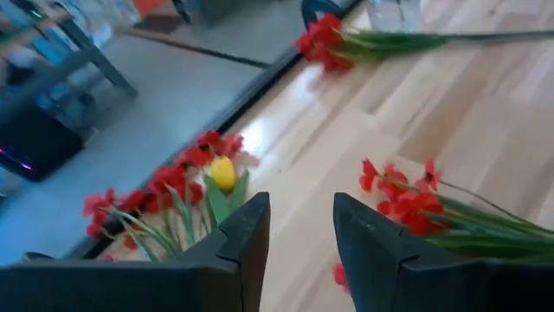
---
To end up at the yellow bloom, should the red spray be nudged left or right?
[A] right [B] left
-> B
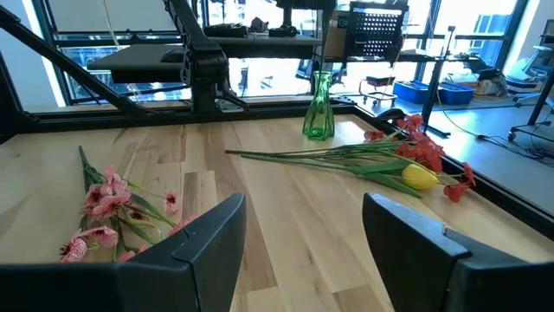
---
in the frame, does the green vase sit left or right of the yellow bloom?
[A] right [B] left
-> B
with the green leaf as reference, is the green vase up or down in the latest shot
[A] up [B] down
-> A
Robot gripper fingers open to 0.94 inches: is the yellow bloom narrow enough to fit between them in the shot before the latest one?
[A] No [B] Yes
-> A
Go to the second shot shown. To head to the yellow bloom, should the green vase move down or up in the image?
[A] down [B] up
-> A
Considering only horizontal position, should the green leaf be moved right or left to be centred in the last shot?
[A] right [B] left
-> B
